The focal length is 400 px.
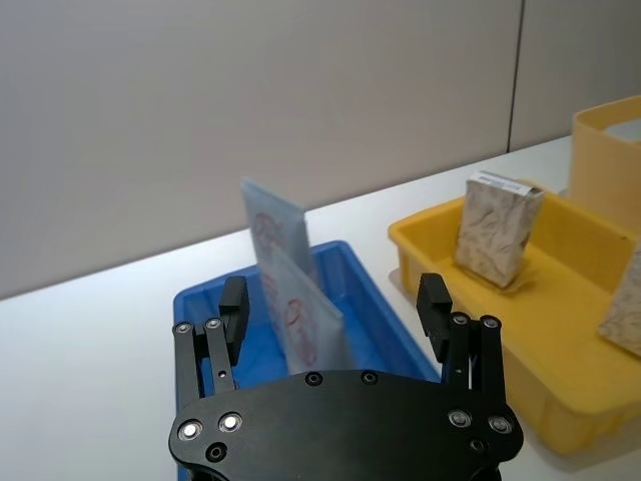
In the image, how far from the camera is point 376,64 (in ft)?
1.74

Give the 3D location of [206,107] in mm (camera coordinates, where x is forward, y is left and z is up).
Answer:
(483, 138, 165)

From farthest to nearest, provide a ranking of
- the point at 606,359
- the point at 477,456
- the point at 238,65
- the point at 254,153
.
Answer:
the point at 254,153, the point at 238,65, the point at 606,359, the point at 477,456

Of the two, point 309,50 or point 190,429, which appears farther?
point 309,50

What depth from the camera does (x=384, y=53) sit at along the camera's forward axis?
0.53 metres

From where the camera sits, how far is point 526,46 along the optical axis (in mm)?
575

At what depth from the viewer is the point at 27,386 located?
391 mm

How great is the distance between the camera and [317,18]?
0.48 metres

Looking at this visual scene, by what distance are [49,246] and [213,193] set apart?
0.21m

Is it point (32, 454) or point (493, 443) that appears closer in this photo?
point (493, 443)

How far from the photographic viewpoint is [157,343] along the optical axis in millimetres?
425

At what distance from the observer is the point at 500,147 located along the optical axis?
26.39 inches

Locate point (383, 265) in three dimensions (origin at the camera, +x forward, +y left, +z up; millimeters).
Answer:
(483, -78, -29)

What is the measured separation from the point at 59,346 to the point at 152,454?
0.19 meters

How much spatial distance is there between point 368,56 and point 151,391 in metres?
0.47

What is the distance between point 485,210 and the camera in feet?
1.28

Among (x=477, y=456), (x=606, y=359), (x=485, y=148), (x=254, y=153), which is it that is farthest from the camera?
(x=485, y=148)

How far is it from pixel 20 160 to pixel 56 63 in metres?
0.12

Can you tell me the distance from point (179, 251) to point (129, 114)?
19.5 cm

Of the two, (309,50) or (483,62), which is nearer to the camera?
(309,50)

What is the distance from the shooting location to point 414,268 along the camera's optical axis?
40.4 centimetres

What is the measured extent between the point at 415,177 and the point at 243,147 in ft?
0.96

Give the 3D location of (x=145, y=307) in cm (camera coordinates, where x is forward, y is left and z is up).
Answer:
(47.4, 21.0, -7.9)
